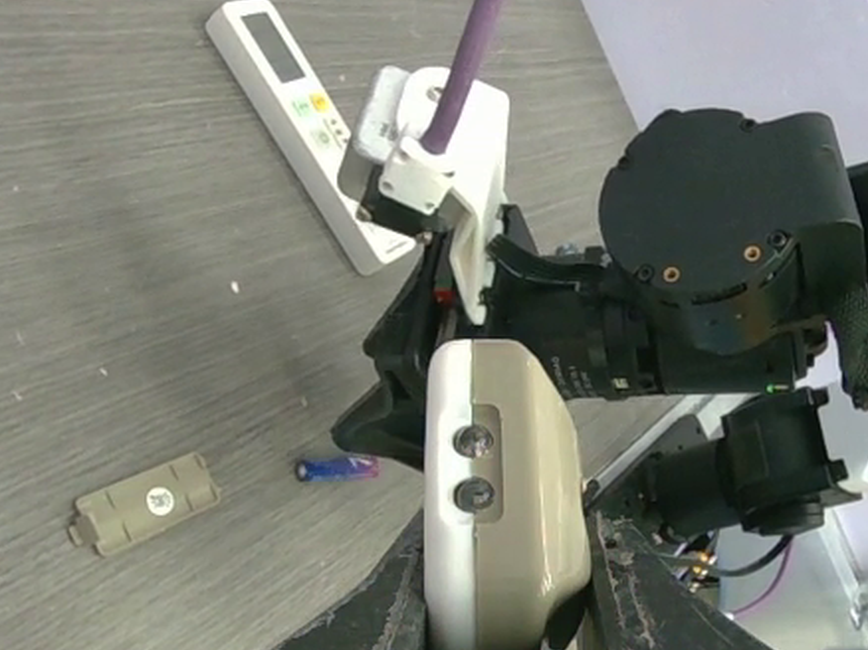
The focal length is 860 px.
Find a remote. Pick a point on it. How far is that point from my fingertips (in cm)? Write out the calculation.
Where the fingertips would meet: at (524, 526), depth: about 14.9 cm
Remote: at (260, 50), depth: about 43.3 cm
Ahead = object depth - fingertip depth = 43.3 - 14.9 = 28.4 cm
Right of the fingertips: about -14.1 cm
Down from the fingertips: about -20.6 cm
Total distance = sqrt(ahead^2 + right^2 + down^2) = sqrt(28.4^2 + (-14.1)^2 + (-20.6)^2) = 37.8 cm
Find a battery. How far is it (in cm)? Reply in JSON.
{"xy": [341, 468], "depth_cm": 41.3}
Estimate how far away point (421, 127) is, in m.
0.258
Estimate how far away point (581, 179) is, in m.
0.695
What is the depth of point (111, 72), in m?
0.383
